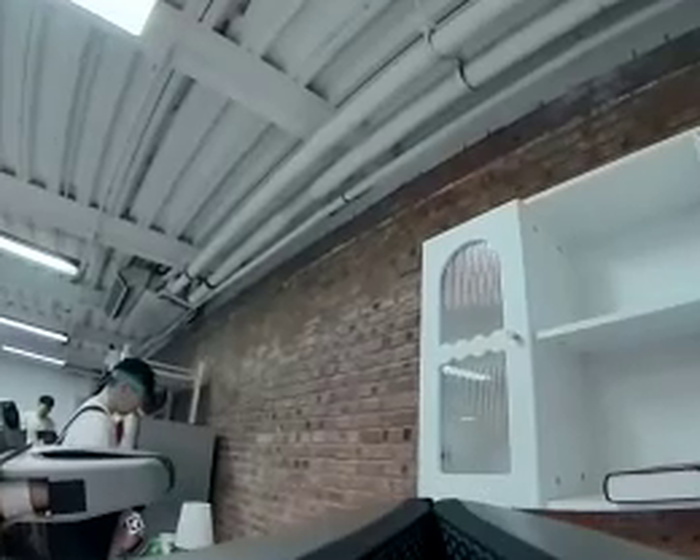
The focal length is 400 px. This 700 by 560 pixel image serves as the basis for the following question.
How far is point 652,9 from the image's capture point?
0.846 meters

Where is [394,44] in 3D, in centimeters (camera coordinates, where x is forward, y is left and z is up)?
(158.8, -15.2, 98.9)

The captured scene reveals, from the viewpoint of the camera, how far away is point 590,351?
77.2 centimetres

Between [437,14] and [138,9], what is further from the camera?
[437,14]

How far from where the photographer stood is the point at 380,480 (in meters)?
1.334

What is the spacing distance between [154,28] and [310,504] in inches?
79.92

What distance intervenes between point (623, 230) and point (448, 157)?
944mm

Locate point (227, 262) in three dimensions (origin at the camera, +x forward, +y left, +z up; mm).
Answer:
(2771, 824, 120)

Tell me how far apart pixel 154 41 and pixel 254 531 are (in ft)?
7.501

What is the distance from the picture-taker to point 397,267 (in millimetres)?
1678

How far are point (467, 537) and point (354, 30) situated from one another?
72.51 inches

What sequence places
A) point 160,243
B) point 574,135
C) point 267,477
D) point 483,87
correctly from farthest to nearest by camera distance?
1. point 160,243
2. point 267,477
3. point 483,87
4. point 574,135

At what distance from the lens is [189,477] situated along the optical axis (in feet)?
7.948

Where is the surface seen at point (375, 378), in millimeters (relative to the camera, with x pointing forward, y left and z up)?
(1550, -92, -380)

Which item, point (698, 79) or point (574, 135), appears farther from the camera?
point (574, 135)

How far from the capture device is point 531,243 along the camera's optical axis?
82.6cm

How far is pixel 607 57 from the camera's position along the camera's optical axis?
3.567ft

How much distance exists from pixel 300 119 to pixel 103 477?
73.27 inches

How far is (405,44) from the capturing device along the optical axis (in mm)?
1574

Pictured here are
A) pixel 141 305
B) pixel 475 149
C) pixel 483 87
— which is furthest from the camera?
pixel 141 305

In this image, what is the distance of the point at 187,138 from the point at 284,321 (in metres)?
1.201

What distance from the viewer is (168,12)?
146.0 centimetres

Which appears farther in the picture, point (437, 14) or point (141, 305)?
point (141, 305)
